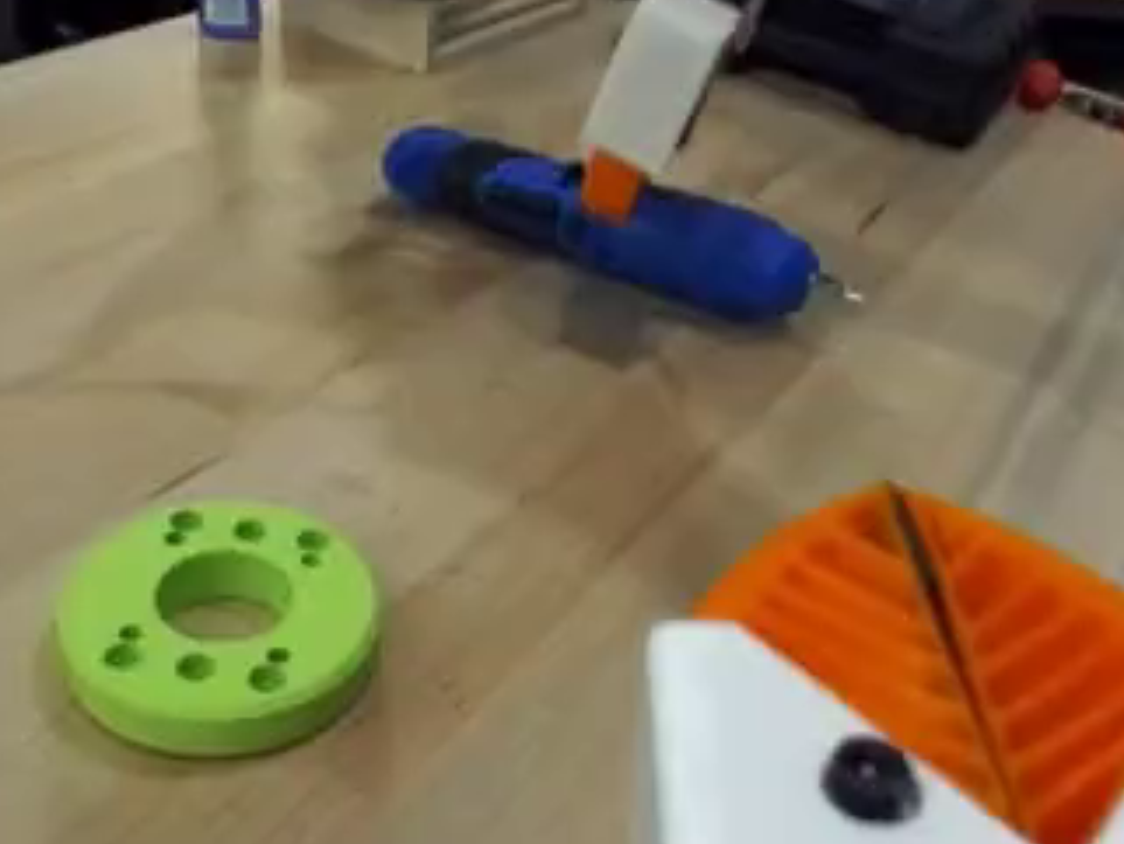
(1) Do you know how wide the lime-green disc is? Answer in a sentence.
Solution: It measures about 0.085 meters.
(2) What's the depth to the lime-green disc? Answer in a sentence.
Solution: It's 0.334 meters away.
